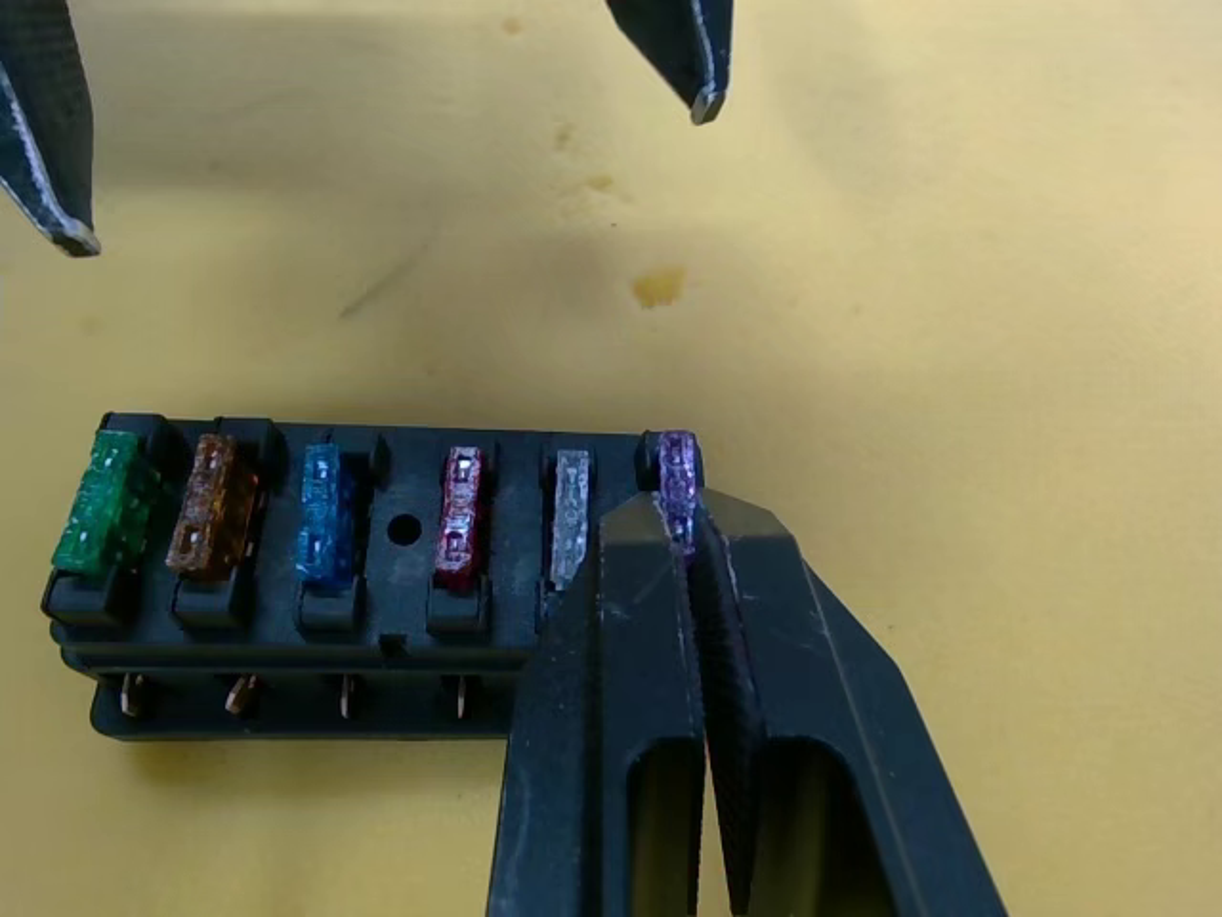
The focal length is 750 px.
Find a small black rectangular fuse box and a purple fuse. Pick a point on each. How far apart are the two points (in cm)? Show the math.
Small black rectangular fuse box: pixel (243, 648), depth ≈ 9.6 cm
Purple fuse: pixel (676, 444), depth ≈ 10.8 cm
Gap in the image plane ≈ 6.3 cm
Depth gap = 10.8 - 9.6 = 1.2 cm
Straight-line distance = √(gap in the image plane² + depth gap²) = √(6.3² + 1.2²) = 6.4 cm
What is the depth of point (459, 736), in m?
0.113
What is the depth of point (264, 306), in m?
0.157
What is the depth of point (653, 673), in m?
0.063
